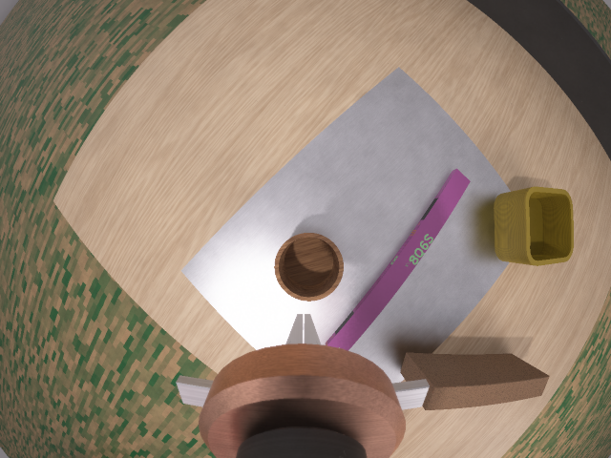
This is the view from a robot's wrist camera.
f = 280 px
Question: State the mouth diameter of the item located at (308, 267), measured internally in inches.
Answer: 2.4

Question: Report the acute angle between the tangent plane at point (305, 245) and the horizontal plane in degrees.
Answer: 0

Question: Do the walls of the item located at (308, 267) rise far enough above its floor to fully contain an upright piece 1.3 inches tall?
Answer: Yes.

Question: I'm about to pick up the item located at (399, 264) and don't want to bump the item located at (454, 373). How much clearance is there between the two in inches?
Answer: 2.9

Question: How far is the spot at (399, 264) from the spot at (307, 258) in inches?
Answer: 4.5

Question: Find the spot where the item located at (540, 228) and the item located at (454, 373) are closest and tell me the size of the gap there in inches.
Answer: 5.8

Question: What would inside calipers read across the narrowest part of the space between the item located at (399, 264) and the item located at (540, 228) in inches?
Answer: 2.3

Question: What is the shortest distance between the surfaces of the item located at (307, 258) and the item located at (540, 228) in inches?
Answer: 9.3

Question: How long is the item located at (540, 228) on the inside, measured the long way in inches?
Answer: 3.9

